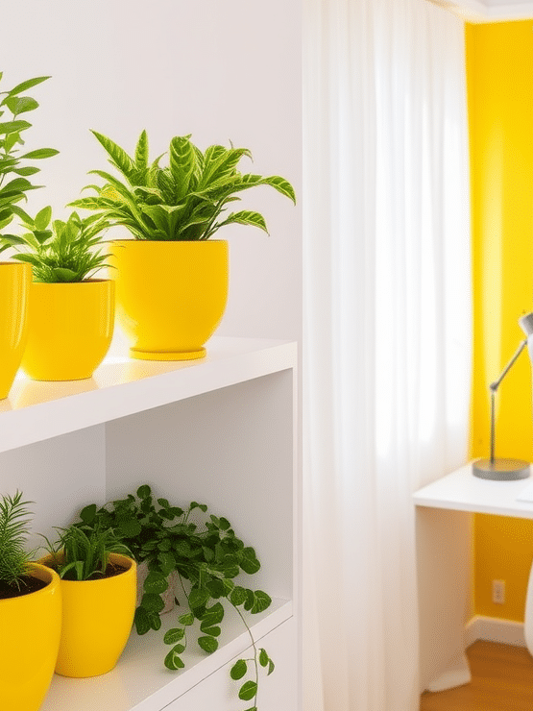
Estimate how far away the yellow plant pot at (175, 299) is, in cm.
139.9
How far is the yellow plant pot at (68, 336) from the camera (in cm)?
123.6
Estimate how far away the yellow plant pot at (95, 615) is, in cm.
133.8
